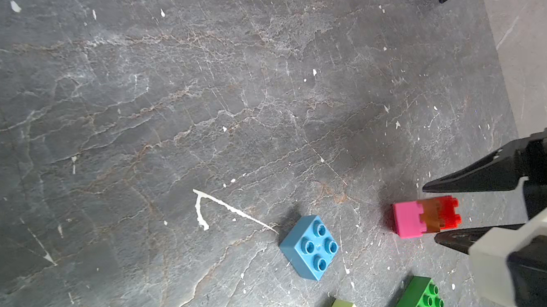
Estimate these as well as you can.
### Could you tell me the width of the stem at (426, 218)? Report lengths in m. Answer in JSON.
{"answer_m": 0.031}

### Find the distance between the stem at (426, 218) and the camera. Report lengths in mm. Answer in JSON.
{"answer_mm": 273}

